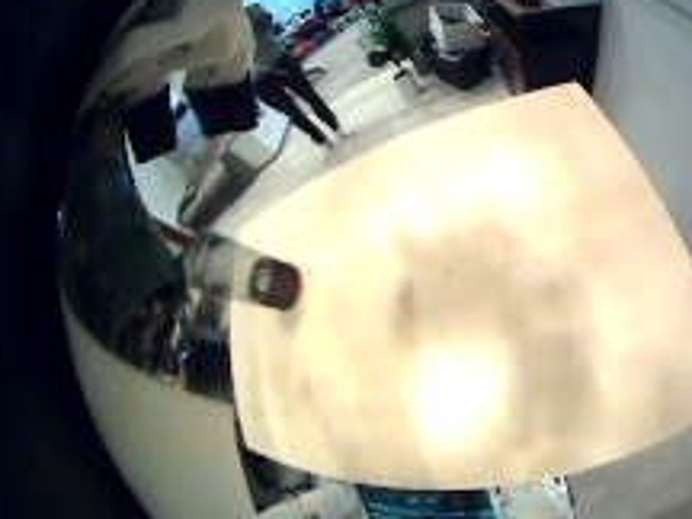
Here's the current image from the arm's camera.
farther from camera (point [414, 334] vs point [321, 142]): Point [321, 142].
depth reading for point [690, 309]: 8.8 cm.
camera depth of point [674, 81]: 11.1 cm.
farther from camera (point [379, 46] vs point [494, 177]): Point [379, 46].
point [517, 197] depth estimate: 33.4 cm.
